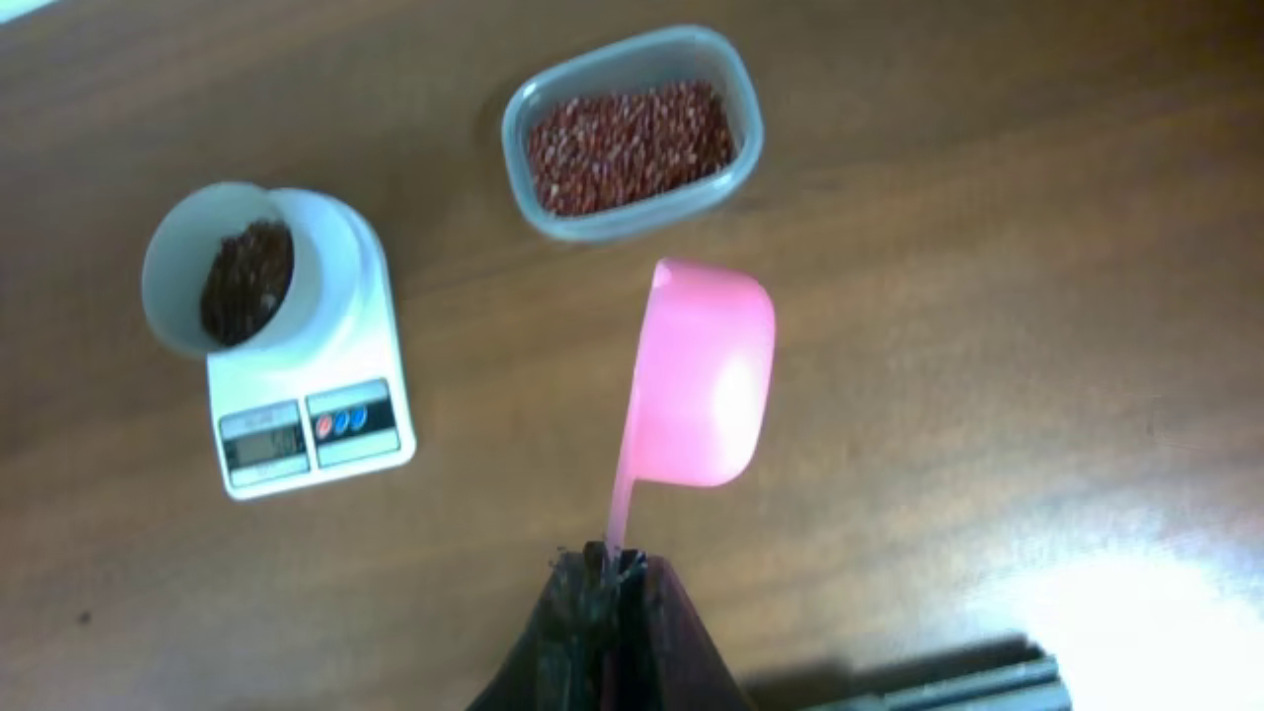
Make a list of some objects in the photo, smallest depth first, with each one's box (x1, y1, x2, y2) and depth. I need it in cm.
1. clear plastic container: [502, 26, 764, 243], 41.9 cm
2. red beans: [527, 81, 735, 215], 43.6 cm
3. white digital kitchen scale: [142, 184, 417, 500], 47.1 cm

